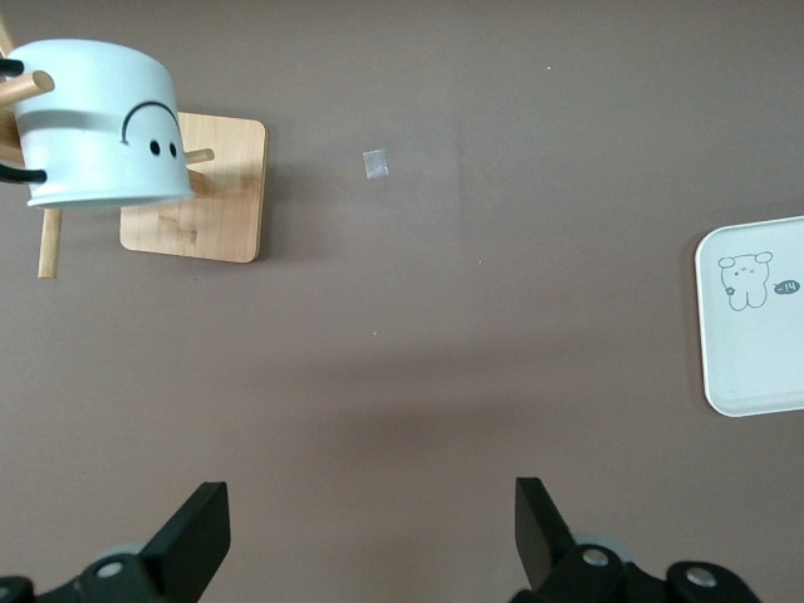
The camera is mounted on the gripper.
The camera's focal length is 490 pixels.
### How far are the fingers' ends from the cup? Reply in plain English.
Approximately 24.8 centimeters.

